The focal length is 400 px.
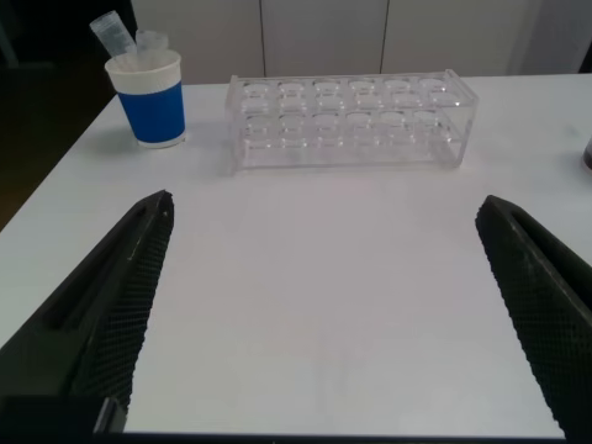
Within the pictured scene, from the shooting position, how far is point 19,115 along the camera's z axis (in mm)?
2271

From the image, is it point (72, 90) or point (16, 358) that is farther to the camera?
point (72, 90)

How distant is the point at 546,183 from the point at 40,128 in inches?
96.36

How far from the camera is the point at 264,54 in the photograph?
4.395ft

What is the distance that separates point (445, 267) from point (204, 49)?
3.645 ft

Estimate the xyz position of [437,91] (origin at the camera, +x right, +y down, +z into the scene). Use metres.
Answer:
(0.140, -0.129, 0.397)

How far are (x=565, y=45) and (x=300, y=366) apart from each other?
54.57 inches

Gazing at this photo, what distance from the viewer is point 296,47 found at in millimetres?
1317

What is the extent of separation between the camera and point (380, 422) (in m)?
0.224

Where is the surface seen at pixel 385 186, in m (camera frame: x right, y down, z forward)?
(0.088, -0.035, 0.394)

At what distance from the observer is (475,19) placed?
3.560 feet

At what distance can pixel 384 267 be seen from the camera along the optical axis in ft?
1.027

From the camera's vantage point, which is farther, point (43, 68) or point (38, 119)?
point (43, 68)

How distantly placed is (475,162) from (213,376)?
34.0cm

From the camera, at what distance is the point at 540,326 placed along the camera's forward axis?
0.089 meters

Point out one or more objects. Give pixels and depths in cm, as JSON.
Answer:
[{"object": "blue-sleeved paper cup", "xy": [151, 91], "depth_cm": 40.8}]

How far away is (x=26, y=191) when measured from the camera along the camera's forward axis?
1713mm
